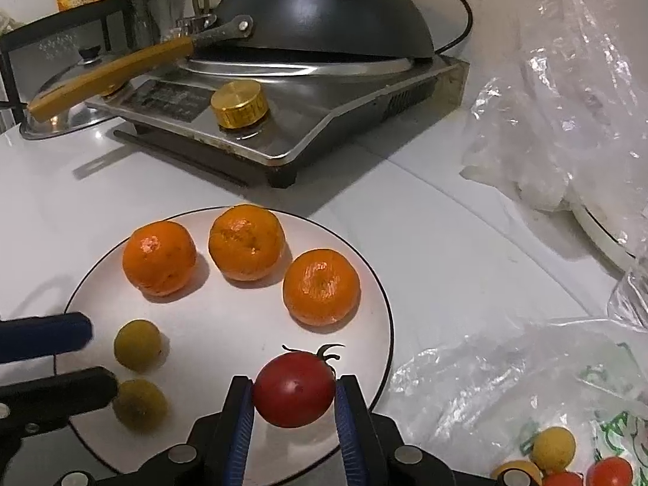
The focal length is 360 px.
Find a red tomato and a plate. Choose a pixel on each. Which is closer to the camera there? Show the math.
Red tomato: pixel (294, 388), depth ≈ 11.2 cm
Plate: pixel (375, 282), depth ≈ 19.0 cm
Depths: 11.2 < 19.0
Closer: red tomato
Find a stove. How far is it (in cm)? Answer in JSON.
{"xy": [299, 123], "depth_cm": 23.3}
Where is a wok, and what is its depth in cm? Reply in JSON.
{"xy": [328, 17], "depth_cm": 29.7}
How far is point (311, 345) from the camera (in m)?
0.194
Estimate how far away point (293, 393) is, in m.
0.112
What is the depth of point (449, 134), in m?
0.400
